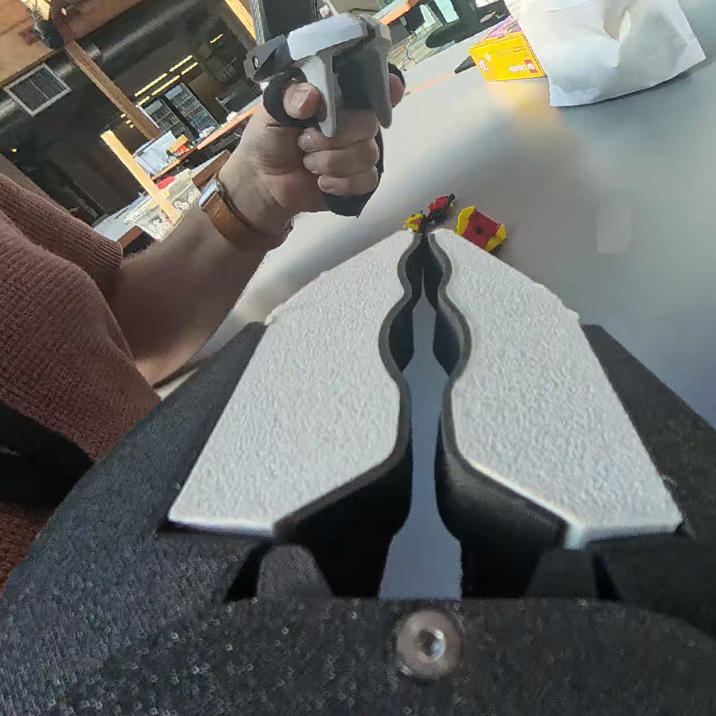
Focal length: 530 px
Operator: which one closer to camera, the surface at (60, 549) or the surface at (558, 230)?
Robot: surface at (60, 549)
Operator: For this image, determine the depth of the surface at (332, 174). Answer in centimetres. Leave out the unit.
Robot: 35.0
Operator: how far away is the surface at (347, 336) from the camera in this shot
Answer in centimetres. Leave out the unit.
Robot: 9.3
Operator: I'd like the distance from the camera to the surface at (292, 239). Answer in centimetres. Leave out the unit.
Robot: 63.4
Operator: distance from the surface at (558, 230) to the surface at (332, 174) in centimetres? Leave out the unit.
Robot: 15.6
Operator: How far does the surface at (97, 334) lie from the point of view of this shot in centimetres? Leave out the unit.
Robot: 33.0
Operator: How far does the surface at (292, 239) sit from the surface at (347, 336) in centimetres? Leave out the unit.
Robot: 56.5
